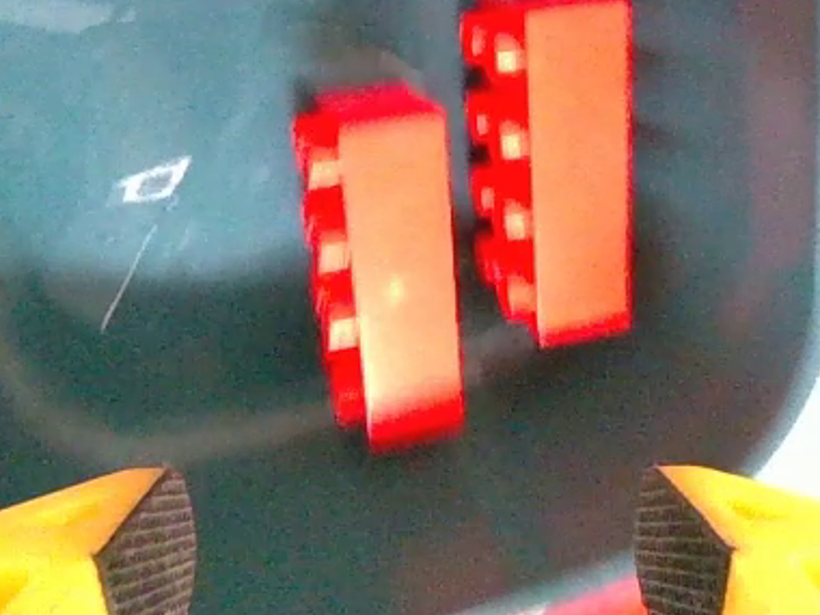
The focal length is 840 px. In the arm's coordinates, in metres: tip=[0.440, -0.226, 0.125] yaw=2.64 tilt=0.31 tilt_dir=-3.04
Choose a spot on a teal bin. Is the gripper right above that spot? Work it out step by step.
Teal bin: at (780, 113)
Spot straight below the gripper: (316, 286)
Error right in the image ~ 0.072 m
Error up in the image ~ 0.034 m
Image right, in the arm's axes = (cos(yaw), sin(yaw)) = (cos(2.64), sin(2.64)) = (-0.877, 0.481)
Image up, in the arm's axes = (-sin(yaw), cos(yaw)) = (-0.481, -0.877)
Move = error right * image right + error up * image up = 0.072 * (-0.877, 0.481) + 0.034 * (-0.481, -0.877) = (-0.079, 0.005) m
New position = tip + move = (0.440, -0.226) + (-0.079, 0.005) = (0.361, -0.221) m
Length of the move = sqrt((-0.079)**2 + 0.005**2) = 0.079 m
Lined up (within 0.02 m)? 0.079 >= 0.02, so no
